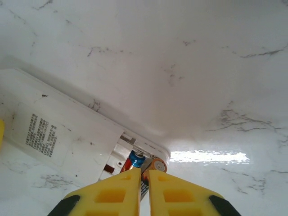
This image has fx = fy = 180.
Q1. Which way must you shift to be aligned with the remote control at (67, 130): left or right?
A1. left

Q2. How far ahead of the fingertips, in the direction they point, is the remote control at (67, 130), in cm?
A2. about 2.5 cm

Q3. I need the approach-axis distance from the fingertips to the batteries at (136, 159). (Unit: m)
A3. about 0.018 m

